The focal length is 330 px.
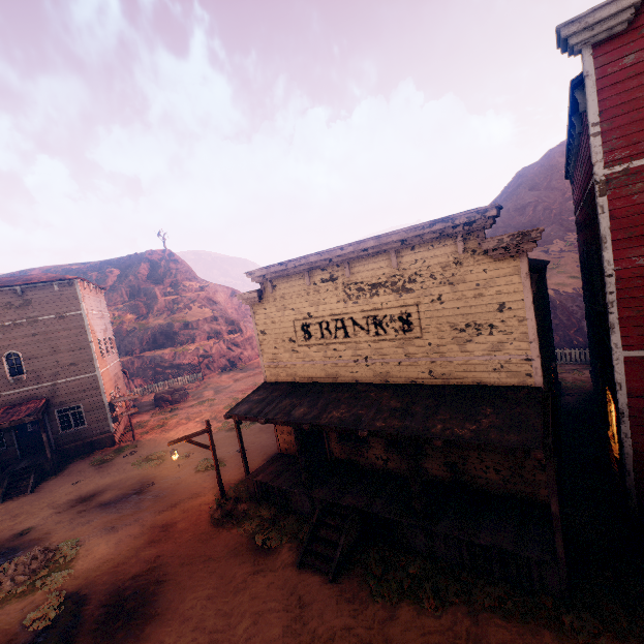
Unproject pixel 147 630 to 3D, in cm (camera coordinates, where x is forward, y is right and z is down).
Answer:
(831, -441, 778)

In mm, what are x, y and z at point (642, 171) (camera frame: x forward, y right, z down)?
(6804, 6571, -3095)

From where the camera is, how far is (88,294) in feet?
74.8

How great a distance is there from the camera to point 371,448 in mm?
11693

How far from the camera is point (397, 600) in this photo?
7.91 metres

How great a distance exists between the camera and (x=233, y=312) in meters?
62.0

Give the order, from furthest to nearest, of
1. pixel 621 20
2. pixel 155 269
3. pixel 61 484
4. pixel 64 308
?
pixel 155 269, pixel 64 308, pixel 61 484, pixel 621 20

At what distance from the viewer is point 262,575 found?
9372mm

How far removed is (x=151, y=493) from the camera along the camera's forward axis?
15.0 m

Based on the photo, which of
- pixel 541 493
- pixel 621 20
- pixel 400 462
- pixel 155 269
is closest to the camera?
pixel 621 20

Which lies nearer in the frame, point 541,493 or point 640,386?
point 640,386

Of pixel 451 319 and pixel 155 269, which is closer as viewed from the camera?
pixel 451 319

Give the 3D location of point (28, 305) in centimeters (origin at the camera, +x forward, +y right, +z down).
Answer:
(1978, -1756, -99)

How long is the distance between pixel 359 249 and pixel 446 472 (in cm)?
745

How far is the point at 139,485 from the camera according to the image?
629 inches

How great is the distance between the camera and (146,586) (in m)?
9.72

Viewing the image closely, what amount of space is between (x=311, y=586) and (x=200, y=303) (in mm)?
49295

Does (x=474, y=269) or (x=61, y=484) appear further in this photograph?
(x=61, y=484)

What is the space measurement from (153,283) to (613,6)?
6318cm

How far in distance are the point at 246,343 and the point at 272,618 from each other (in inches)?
1561

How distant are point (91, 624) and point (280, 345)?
960 cm

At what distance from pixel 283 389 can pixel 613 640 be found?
10.3 metres

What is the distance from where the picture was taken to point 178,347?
4234 centimetres
